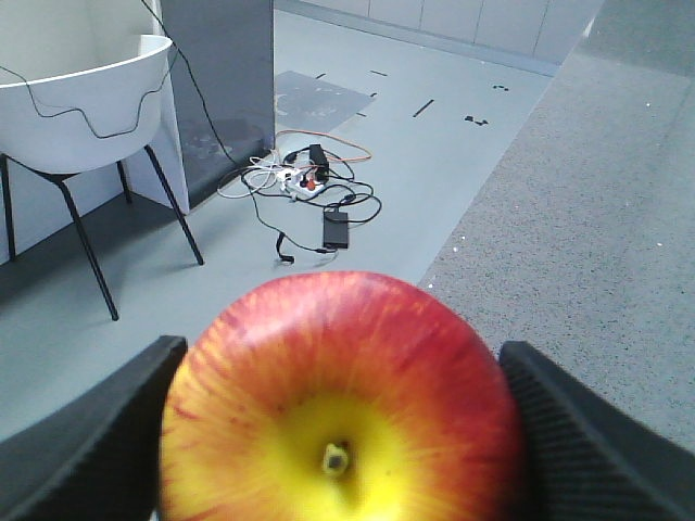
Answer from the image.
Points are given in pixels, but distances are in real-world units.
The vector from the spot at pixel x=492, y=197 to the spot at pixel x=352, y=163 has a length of 1.728 m.
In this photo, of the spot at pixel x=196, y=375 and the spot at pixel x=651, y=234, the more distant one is the spot at pixel x=651, y=234.
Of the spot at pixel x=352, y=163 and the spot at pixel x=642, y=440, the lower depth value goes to the spot at pixel x=642, y=440.
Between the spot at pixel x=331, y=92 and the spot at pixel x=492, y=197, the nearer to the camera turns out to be the spot at pixel x=492, y=197.
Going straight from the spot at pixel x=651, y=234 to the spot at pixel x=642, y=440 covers 0.839 m.
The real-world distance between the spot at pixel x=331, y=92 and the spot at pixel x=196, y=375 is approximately 3.180 m.
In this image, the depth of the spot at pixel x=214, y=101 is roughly 2.100 m.
